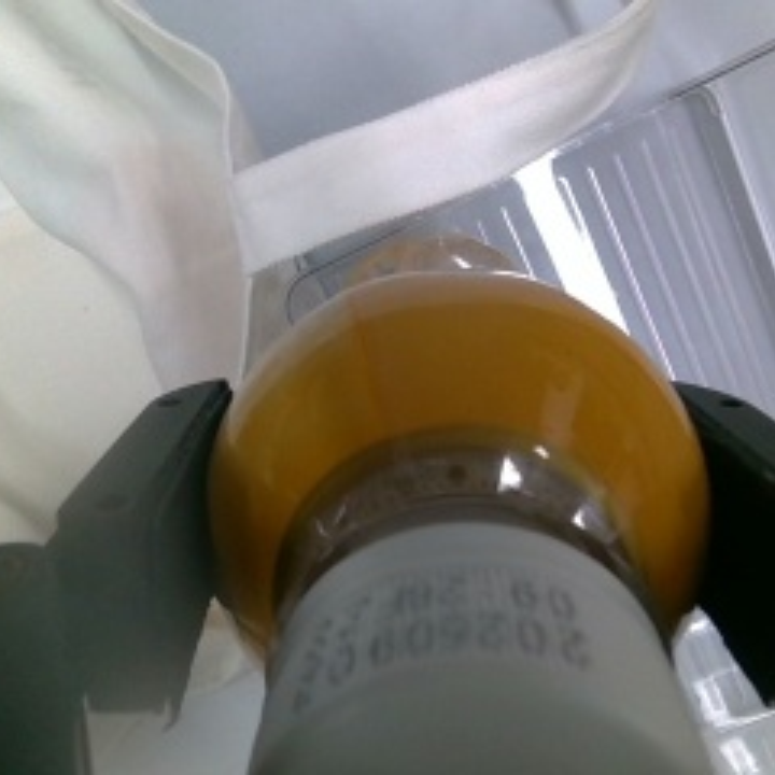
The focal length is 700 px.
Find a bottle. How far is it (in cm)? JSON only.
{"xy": [460, 492], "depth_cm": 6.8}
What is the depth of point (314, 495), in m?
0.074
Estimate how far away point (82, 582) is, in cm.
6.8
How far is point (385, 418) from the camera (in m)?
0.073
